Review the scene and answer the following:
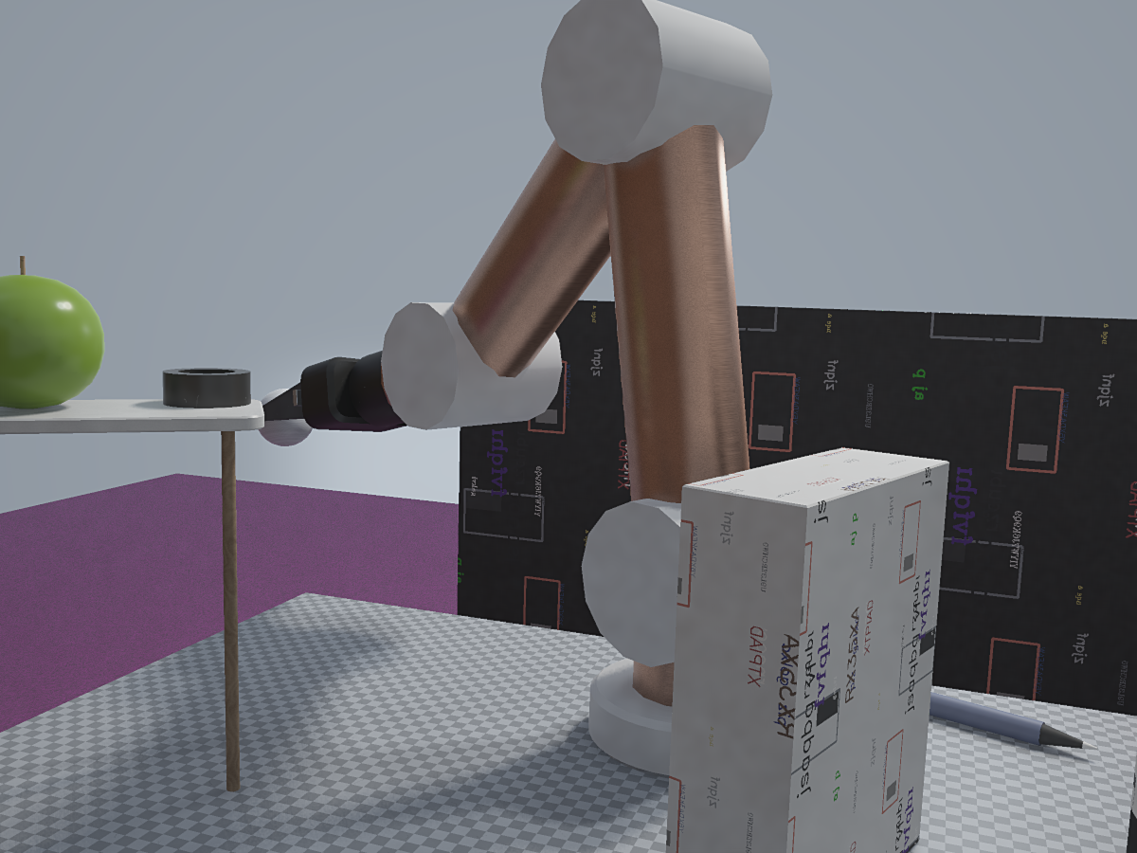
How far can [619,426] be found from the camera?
1209mm

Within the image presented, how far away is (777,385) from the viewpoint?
1141 millimetres

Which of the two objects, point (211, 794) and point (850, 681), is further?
point (211, 794)

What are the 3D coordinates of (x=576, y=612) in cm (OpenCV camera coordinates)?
(1.0, 22.6, 125.6)

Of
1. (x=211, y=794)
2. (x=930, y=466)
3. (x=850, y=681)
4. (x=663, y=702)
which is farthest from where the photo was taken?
(x=663, y=702)

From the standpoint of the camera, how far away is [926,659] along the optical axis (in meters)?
0.534

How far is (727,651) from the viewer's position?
436mm

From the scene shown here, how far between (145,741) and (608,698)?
0.958 feet

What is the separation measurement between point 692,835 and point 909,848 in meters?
0.160

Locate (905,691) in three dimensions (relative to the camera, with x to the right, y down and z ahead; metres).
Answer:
(0.168, 0.132, 0.516)

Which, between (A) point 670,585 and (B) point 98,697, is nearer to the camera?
(A) point 670,585

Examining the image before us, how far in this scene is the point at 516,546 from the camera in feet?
4.176

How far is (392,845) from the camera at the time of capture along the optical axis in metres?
0.538

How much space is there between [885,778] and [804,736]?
0.350 feet

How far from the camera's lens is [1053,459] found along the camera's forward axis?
105.4 cm

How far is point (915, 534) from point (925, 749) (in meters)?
0.129

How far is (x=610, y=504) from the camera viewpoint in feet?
4.017

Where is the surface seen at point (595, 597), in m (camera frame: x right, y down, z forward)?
(0.017, 0.108, 0.654)

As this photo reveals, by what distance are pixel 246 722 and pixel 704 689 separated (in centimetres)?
36.8

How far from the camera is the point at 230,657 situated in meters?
0.579

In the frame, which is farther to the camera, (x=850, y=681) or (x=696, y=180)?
(x=696, y=180)

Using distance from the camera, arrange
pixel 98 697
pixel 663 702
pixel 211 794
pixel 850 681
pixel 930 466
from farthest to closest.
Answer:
pixel 98 697
pixel 663 702
pixel 211 794
pixel 930 466
pixel 850 681
